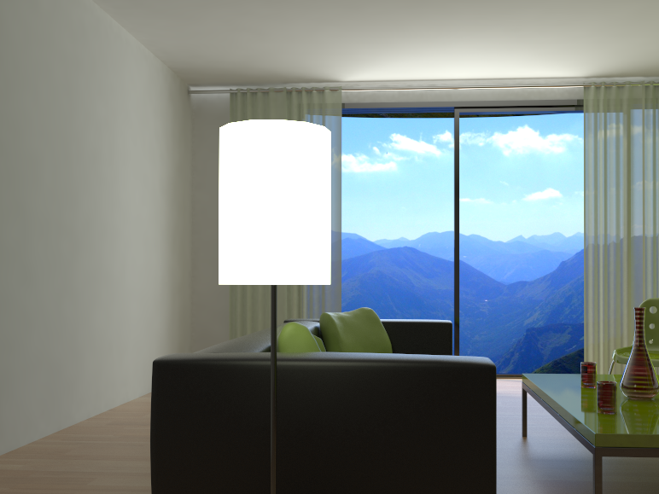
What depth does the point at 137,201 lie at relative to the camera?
5.64 meters

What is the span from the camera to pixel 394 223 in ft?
42.5

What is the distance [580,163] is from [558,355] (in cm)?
321

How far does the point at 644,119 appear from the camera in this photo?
21.2 feet

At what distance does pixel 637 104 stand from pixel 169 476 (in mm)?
5656

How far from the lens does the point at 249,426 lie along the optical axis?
2183mm

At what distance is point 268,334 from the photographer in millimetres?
3317

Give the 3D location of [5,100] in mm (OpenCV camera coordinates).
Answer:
(-1608, -728, 3853)

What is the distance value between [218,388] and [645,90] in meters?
5.60

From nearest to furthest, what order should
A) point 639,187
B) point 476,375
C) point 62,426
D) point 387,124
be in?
point 476,375 < point 62,426 < point 639,187 < point 387,124

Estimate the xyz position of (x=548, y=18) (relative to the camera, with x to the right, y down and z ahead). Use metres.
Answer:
(1.48, -1.54, 5.11)

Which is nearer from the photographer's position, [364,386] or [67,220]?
[364,386]

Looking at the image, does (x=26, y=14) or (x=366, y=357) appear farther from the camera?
(x=26, y=14)

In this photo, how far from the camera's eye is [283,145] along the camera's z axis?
6.01 feet

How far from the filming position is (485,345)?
12.7m

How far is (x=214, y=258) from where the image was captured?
6.98 metres

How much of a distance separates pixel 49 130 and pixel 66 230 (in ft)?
1.92

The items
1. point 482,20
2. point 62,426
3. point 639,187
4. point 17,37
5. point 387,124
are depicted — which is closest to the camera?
point 17,37

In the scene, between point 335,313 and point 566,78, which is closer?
point 335,313

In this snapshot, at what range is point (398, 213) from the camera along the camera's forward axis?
13.0 meters

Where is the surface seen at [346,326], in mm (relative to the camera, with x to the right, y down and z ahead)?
(94, 448, 4256)

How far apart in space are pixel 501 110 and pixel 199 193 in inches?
112

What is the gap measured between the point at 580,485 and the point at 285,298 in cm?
394
